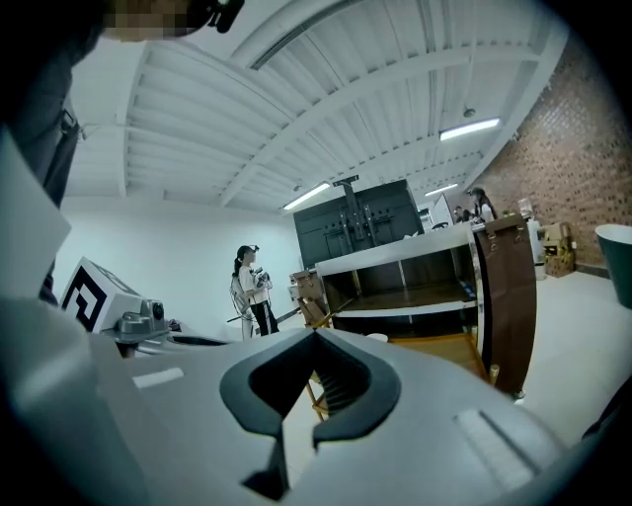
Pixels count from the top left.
[request] How much farther away does the spot at pixel (220, 282) sit than the spot at pixel (244, 316)?
[reply] 0.87 meters, approximately.
[request] The spot at pixel (435, 180): less than 3 meters from camera?
[reply] No
[request] nearer the camera? the spot at pixel (351, 244) or the spot at pixel (244, 127)
[reply] The spot at pixel (351, 244) is closer to the camera.
[request] Need depth of the spot at pixel (334, 133) from the camera.
[reply] It's about 1.91 meters away.
